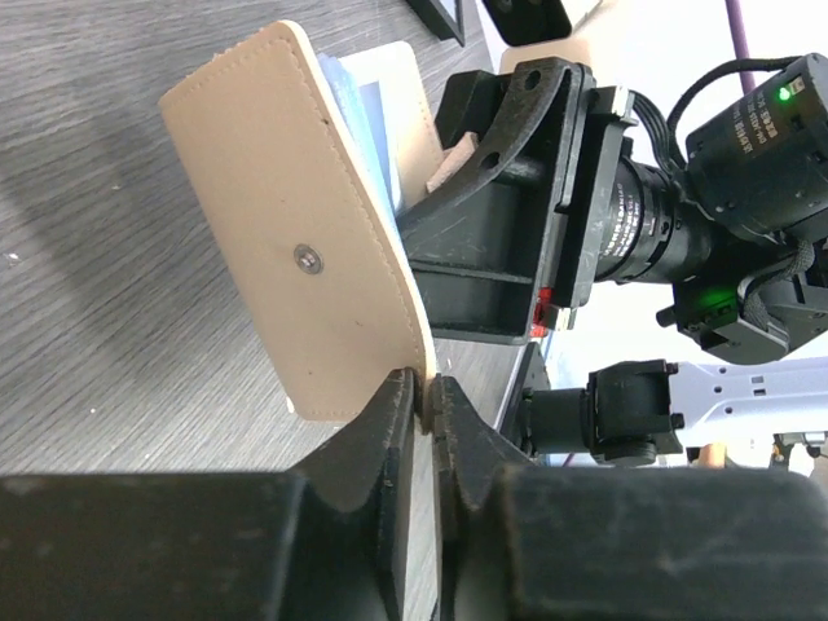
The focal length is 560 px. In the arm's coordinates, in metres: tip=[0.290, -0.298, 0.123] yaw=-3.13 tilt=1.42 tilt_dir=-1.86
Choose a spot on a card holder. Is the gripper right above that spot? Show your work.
Card holder: pixel (302, 227)
Going straight down, the gripper lands at: (148, 416)
Gap right in the image ≈ -0.030 m, ignoring height (the point only appears right of the landing spot because of the viewpoint)
Gap up in the image ≈ 0.036 m
Image right, in the arm's axes = (cos(yaw), sin(yaw)) = (cos(-3.13), sin(-3.13)) = (-1.000, -0.012)
Image up, in the arm's axes = (-sin(yaw), cos(yaw)) = (0.012, -1.000)
Move = gap right × image right + gap up × image up = -0.030 × (-1.000, -0.012) + 0.036 × (0.012, -1.000) = (0.030, -0.036) m
Goal = tip + move = (0.290, -0.298) + (0.030, -0.036) = (0.320, -0.334) m
Distance to move = √(0.030² + (-0.036)²) = 0.047 m
Lined up (within 0.02 m)? 0.047 ≥ 0.02, so no
